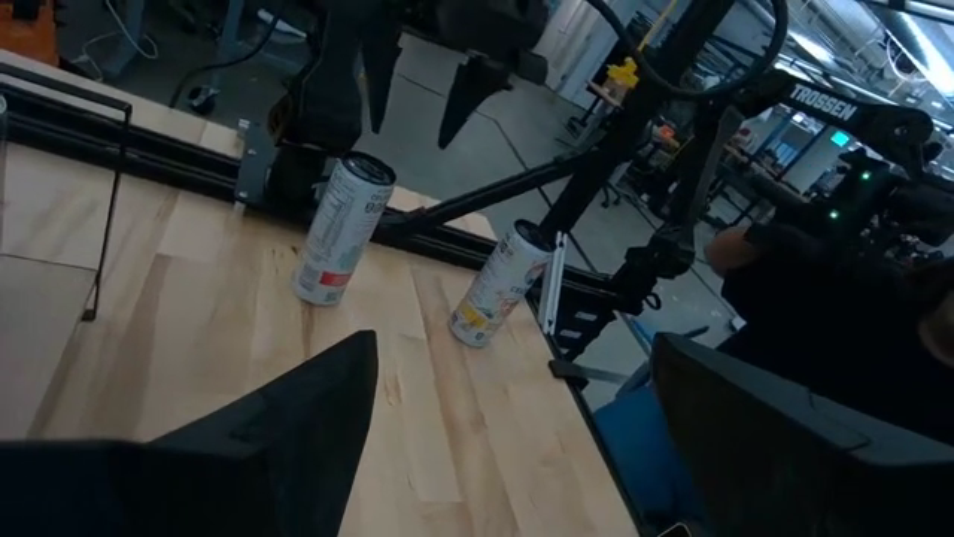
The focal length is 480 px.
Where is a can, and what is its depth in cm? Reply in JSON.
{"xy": [362, 179], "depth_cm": 42.9}
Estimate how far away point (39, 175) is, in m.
0.45
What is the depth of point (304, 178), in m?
0.57
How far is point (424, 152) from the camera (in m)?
3.38
